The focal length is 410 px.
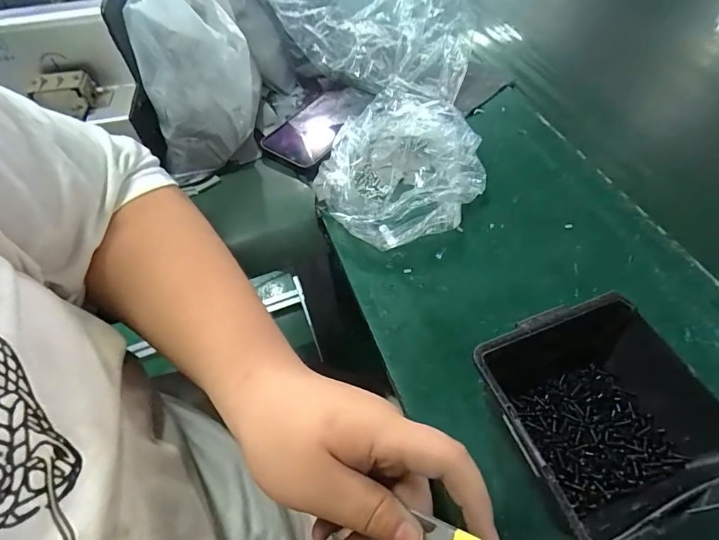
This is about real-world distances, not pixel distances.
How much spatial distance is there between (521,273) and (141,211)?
1.016 ft

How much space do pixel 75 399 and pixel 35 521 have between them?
0.05 meters

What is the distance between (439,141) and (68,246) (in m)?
0.32

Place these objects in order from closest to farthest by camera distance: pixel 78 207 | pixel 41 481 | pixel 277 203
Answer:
pixel 41 481 → pixel 78 207 → pixel 277 203

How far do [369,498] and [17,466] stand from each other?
0.484 ft

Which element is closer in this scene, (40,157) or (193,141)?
(40,157)

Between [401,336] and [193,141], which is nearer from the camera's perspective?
[401,336]

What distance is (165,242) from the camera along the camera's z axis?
0.29 meters

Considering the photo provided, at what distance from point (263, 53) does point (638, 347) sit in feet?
1.67

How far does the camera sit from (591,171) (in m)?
0.43

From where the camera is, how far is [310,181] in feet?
1.41

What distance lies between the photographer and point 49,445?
0.588 ft

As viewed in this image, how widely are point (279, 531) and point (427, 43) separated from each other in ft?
1.95

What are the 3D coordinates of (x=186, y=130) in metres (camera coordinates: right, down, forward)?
(-0.166, -0.133, 0.397)

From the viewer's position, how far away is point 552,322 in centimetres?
26.4

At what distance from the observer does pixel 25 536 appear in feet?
0.53

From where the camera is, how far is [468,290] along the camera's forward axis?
359 mm

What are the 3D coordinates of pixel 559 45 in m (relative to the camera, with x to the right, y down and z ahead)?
(0.460, -0.517, 0.954)

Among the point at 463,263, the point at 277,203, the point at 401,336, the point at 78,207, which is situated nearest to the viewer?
the point at 78,207

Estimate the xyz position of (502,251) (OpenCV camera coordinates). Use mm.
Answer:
(131, -17, 382)

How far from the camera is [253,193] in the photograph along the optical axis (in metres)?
0.43

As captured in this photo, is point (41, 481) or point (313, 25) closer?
point (41, 481)

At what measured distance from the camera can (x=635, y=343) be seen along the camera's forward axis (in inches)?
11.44
